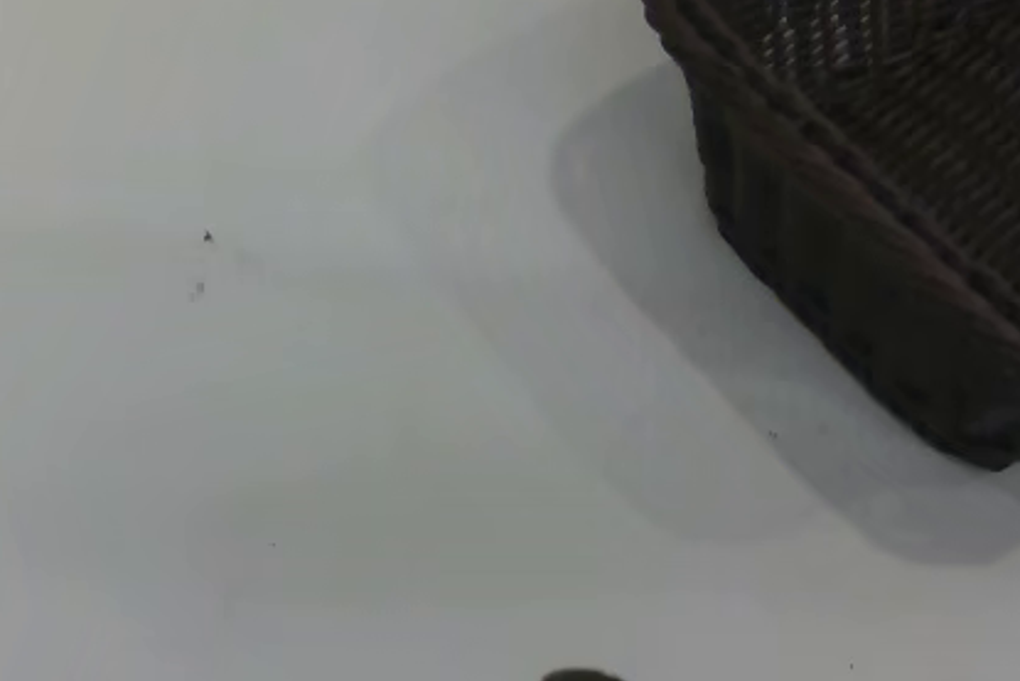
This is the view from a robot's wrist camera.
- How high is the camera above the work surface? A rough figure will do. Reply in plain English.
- The camera is 42 centimeters above the work surface.
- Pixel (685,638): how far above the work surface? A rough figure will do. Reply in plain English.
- Pixel (685,638) is 0 centimeters above the work surface.
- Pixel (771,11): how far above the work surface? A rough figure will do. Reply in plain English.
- Pixel (771,11) is 5 centimeters above the work surface.
